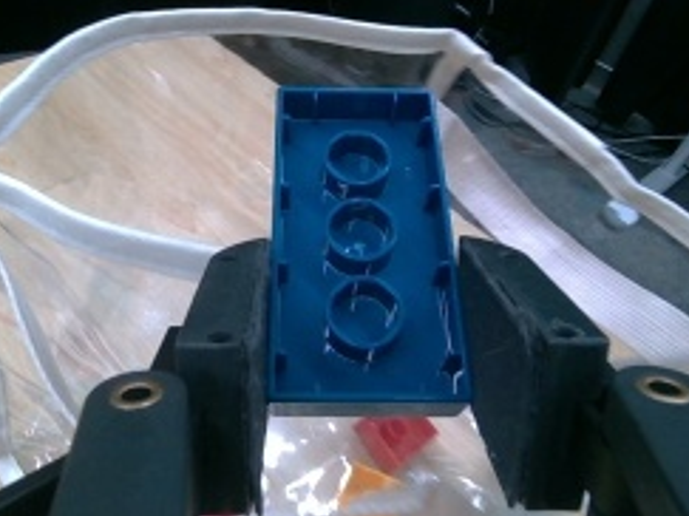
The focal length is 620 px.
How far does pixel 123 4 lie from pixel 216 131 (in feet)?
3.662

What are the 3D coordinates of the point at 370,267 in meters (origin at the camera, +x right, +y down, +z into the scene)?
(0.004, 0.002, 0.107)

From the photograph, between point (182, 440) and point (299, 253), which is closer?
point (182, 440)

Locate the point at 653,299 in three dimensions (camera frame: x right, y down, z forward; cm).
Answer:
(13.0, 1.7, 26.7)

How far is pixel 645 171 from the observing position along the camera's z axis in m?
1.840

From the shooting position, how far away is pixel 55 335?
13.68 inches

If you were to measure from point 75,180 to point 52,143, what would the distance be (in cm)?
4.5

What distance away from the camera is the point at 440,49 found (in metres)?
0.249

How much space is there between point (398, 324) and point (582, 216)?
1673 mm

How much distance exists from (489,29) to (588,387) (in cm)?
204.0

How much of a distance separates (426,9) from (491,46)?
535mm

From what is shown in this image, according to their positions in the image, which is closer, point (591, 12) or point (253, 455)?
point (253, 455)

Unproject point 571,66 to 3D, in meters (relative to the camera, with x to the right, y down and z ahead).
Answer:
(0.576, -0.488, 1.587)

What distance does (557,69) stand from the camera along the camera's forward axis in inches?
65.98

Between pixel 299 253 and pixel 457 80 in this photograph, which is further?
pixel 457 80

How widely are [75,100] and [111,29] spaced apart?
12.71 inches

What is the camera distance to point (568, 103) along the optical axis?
199.8cm

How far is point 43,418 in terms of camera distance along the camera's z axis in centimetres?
31.3

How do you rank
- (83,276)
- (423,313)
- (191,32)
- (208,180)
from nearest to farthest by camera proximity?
(423,313) → (191,32) → (83,276) → (208,180)

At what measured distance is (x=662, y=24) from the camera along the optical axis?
1799 millimetres

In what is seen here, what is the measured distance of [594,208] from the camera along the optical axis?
168.6cm

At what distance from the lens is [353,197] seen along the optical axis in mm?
122

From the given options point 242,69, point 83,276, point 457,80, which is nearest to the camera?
point 457,80
